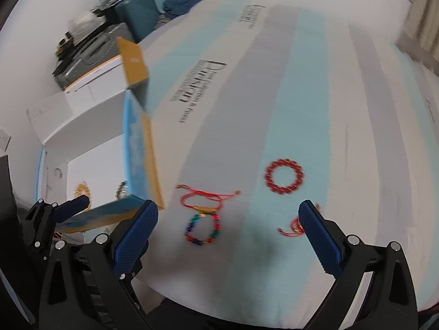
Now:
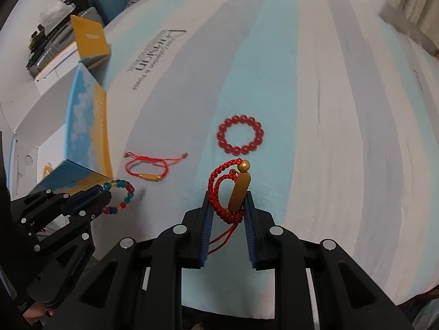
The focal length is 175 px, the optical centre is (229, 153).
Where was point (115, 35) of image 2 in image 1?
[150, 56]
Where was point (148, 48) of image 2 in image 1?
[189, 79]
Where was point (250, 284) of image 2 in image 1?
[286, 298]
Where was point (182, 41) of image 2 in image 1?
[223, 76]
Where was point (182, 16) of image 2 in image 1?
[219, 47]
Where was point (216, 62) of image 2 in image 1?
[259, 103]
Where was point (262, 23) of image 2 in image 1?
[295, 61]
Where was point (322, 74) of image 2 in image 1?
[349, 117]
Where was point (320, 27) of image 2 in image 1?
[346, 65]
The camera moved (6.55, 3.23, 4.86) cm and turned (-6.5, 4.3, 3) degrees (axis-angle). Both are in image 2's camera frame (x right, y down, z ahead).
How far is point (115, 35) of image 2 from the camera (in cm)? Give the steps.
Match in image 1: (150, 56)
Lens distortion: too large to triangulate
Estimated depth ~ 45.0 cm
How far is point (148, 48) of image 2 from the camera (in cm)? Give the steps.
Match in image 1: (189, 79)
Lens distortion: too large to triangulate
Estimated depth ~ 39.0 cm
